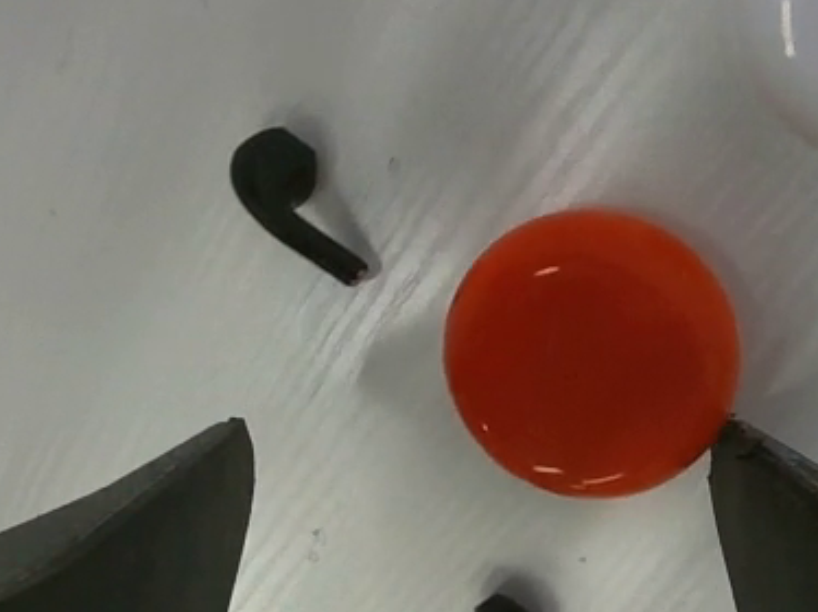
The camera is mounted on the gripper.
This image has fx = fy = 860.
> What's the straight-line gap from fingertip to the orange rounded plastic charging case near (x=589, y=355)? A rough figure will do.
0.03m
